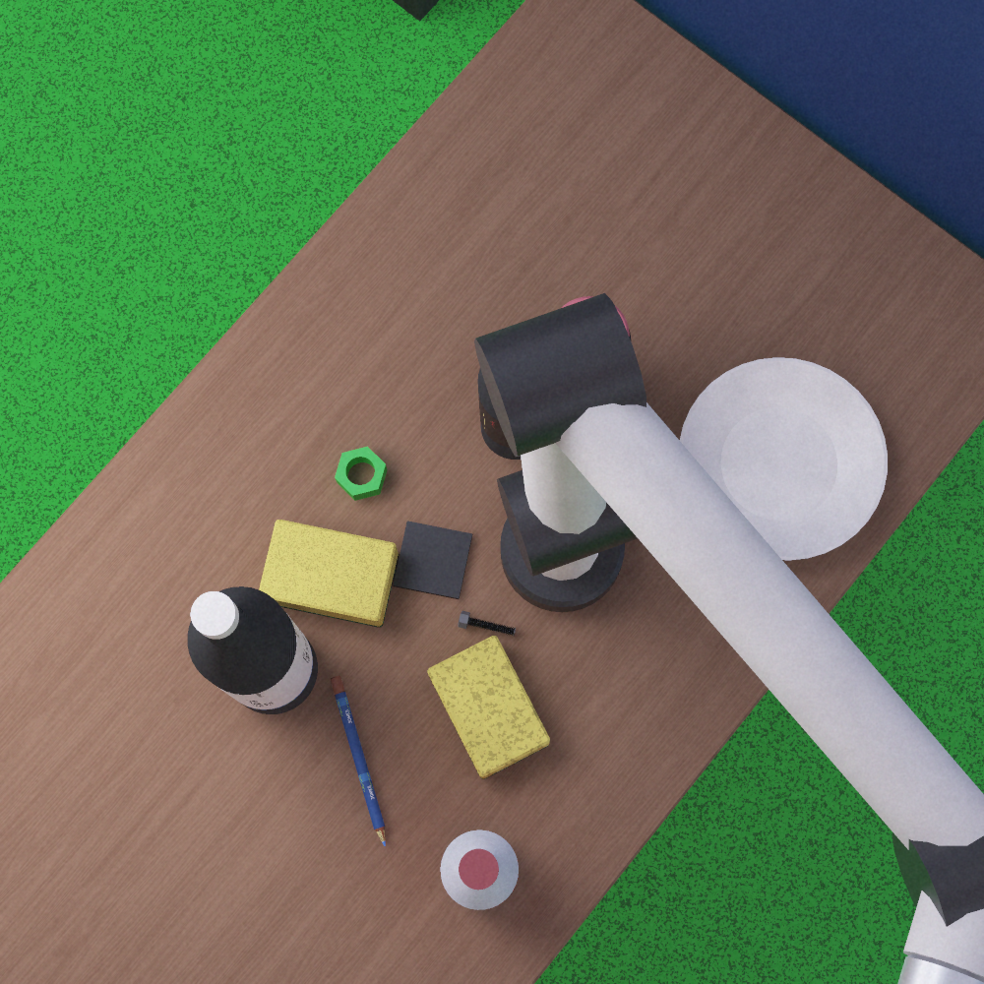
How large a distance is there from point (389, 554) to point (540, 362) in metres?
0.428

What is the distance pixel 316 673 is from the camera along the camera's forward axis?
1.457 metres

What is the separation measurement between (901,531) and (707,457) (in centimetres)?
78.3

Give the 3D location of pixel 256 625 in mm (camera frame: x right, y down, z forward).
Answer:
(-167, 94, 1243)

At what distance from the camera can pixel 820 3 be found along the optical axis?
1.403m

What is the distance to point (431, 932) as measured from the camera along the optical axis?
141.8cm

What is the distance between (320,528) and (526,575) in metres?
0.175

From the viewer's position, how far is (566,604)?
1.443 m

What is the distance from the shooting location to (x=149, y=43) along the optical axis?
235.7 cm

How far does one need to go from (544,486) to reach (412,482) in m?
0.319

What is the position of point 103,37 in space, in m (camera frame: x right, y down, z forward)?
(-0.522, -0.611, 2.360)

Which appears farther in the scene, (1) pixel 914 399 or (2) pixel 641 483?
(1) pixel 914 399

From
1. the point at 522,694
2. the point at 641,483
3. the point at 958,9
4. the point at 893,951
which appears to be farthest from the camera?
the point at 893,951

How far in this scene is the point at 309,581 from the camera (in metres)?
1.443

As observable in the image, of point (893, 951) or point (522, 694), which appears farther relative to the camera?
point (893, 951)

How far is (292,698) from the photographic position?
1410 millimetres

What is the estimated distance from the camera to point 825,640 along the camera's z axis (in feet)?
3.564
